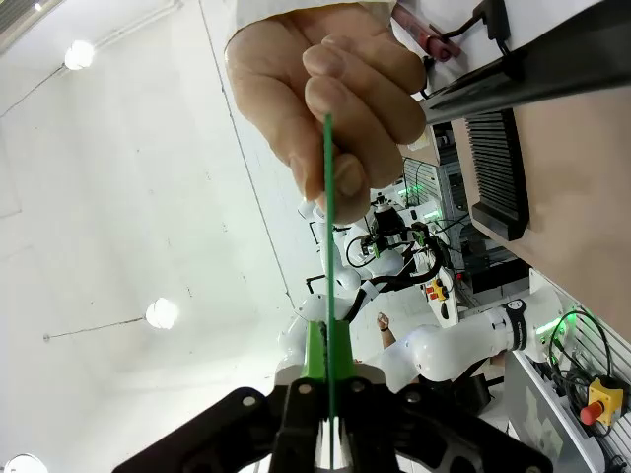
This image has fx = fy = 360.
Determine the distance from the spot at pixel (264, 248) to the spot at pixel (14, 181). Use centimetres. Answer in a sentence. The straight-line distance between the spot at pixel (264, 248) and the spot at pixel (14, 181) is 387.0 centimetres.
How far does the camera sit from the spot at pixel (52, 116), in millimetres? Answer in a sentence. Looking through the camera, the spot at pixel (52, 116) is about 4098 millimetres away.
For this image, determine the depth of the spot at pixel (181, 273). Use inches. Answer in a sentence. Along the camera's viewing axis, the spot at pixel (181, 273) is 205.9 inches out.
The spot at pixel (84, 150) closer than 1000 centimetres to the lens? Yes
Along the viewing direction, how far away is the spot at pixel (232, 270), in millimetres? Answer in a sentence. The distance from the camera to the spot at pixel (232, 270) is 5252 millimetres.
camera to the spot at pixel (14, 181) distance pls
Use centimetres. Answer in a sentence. From the lens, the spot at pixel (14, 181) is about 353.4 centimetres away.
